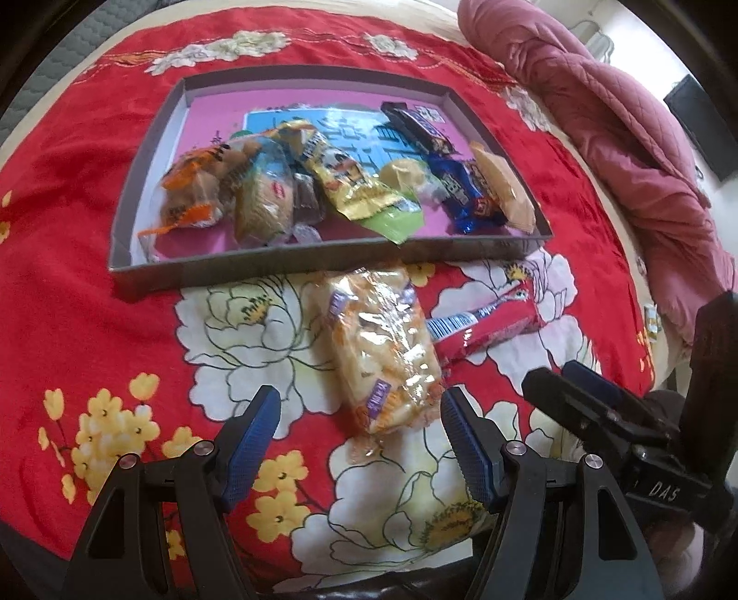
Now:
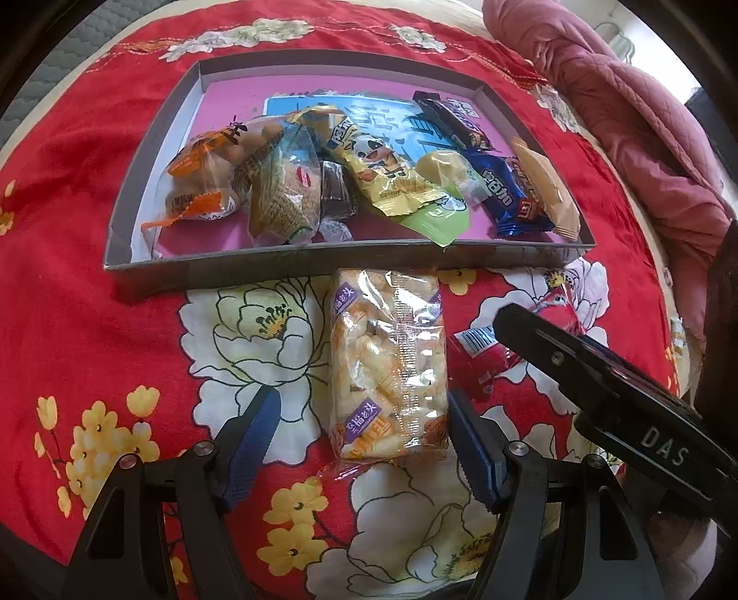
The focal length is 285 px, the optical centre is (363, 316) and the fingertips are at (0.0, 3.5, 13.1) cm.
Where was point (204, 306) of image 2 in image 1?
[195, 301]
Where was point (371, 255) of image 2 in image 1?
[340, 253]
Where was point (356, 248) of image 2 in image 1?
[325, 247]
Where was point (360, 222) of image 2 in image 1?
[328, 226]
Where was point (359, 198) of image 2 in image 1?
[327, 205]
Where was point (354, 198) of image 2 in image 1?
[323, 205]
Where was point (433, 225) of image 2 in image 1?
[391, 226]
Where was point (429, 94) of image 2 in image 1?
[396, 104]
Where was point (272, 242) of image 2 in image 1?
[253, 245]
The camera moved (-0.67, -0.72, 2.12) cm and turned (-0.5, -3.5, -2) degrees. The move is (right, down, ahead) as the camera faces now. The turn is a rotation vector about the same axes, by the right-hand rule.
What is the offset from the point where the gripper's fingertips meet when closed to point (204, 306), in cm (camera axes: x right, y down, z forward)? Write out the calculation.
Same point in image 1: (195, 301)
Lens distortion: too large to triangulate
Depth by eye ≈ 11.3 cm
Right of the camera ≈ -7.1 cm
Down from the camera ≈ -0.4 cm
Offset = (right, down, depth) − fingertips = (-7.1, -0.4, 11.3) − (0.0, 3.5, 13.1) = (-7.1, -3.9, -1.8) cm
Between the fingers? no
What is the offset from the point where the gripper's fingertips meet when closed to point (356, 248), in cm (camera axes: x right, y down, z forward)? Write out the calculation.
Same point in image 1: (325, 247)
Lens distortion: too large to triangulate
Depth by eye ≈ 11.1 cm
Right of the camera = (x − centre x) × depth / focal length = (356 − 363) × 11.1 / 285 = -0.3 cm
Down from the camera = (y − centre y) × depth / focal length = (248 − 316) × 11.1 / 285 = -2.6 cm
Offset = (right, down, depth) − fingertips = (-0.3, -2.6, 11.1) − (0.0, 3.5, 13.1) = (-0.3, -6.1, -2.0) cm
Between the fingers? no
